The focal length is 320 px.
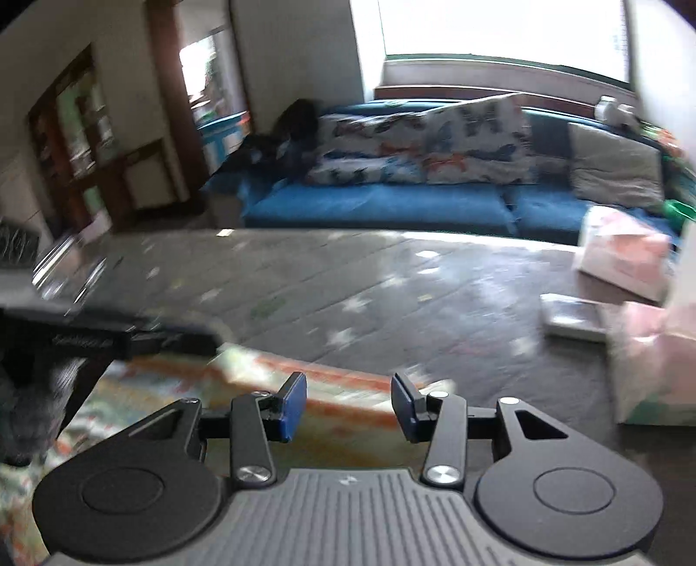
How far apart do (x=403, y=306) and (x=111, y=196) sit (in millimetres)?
3265

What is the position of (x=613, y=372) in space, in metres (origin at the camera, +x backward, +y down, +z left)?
(-0.194, 0.058, -0.216)

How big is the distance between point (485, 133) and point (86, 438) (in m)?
1.764

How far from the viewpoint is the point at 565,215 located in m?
1.073

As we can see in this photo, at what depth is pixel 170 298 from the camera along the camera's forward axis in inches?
14.43

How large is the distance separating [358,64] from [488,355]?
6.241ft

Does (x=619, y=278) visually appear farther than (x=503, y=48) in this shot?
No

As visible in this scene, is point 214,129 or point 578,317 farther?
point 214,129

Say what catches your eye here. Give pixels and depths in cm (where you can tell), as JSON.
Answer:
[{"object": "dark cabinet", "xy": [87, 148]}, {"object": "blue sofa", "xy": [392, 205], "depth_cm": 126.0}, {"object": "orange hem", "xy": [331, 392]}]

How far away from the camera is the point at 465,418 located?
82mm

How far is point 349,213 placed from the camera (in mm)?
1249

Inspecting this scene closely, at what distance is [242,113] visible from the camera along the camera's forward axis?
3078mm

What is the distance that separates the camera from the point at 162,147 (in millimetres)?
2172

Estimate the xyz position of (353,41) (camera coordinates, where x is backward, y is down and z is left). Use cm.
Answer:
(-142.0, -148.9, -2.5)

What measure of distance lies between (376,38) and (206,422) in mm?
2510

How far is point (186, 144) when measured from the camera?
2229mm

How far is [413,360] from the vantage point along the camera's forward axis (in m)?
0.248

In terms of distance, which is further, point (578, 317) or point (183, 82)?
point (183, 82)
